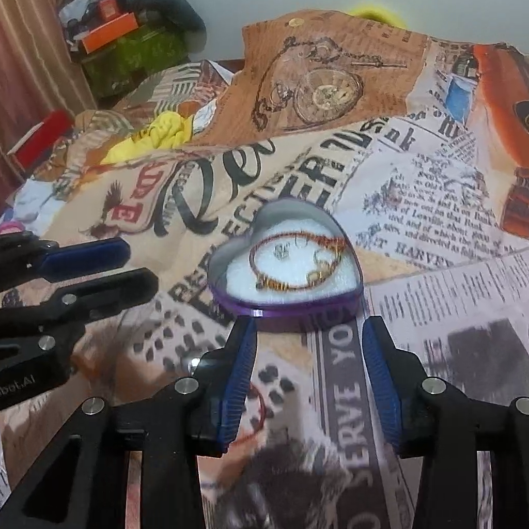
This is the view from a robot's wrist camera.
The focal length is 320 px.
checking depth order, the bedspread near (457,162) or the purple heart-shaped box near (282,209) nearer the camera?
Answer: the purple heart-shaped box
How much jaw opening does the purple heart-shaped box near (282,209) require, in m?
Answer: approximately 0.098 metres
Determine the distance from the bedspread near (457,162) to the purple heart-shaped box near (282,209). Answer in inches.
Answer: approximately 7.7 inches
